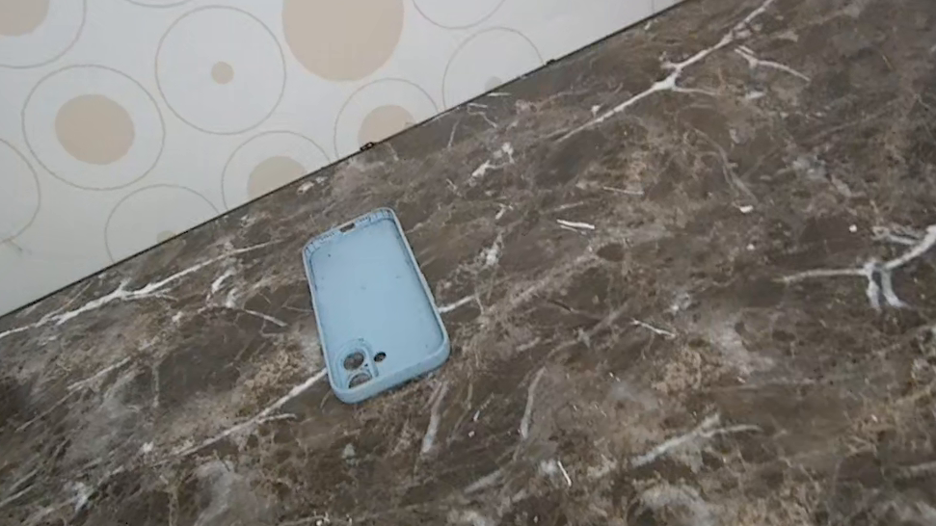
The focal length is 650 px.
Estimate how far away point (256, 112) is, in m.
0.570
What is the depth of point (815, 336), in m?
0.329
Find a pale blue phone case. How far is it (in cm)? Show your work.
Location: (383, 334)
Opposite edges: (318, 326), (425, 281)
Size in the image = √((425 − 318)² + (326 − 281)²) = 116 px
Physical size ≈ 7.6 cm
Depth = focal length × physical size / size in the image = 650 × 7.6 / 116 = 42.6 cm
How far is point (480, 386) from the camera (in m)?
0.365
